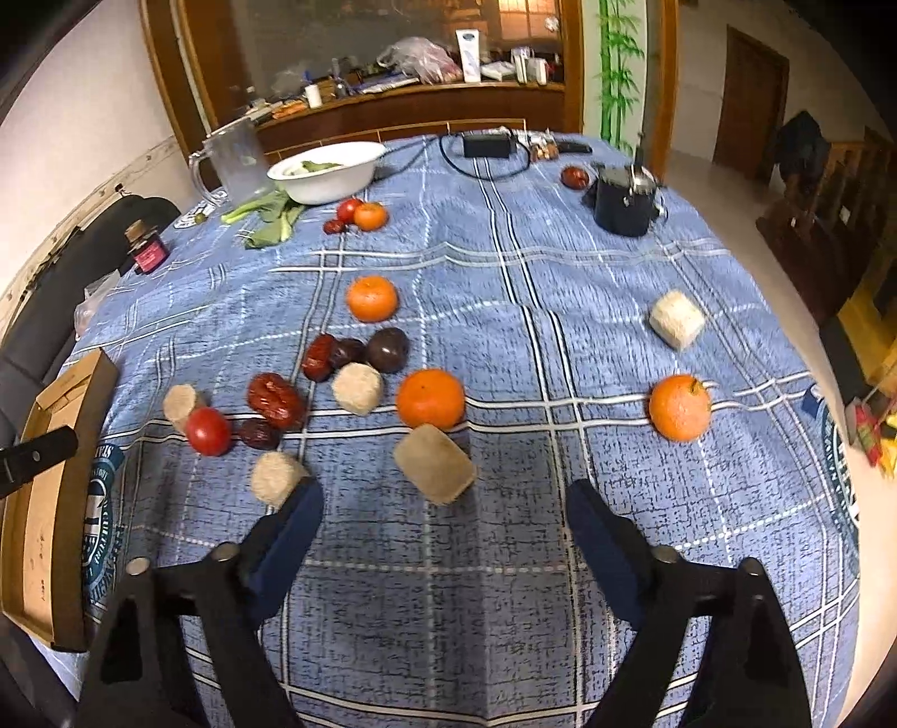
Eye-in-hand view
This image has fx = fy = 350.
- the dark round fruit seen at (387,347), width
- 0.025 metres.
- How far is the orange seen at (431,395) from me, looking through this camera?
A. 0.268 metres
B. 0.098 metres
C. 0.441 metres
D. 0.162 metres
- D. 0.162 metres
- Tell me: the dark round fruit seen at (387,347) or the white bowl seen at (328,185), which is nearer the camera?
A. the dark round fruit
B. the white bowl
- A. the dark round fruit
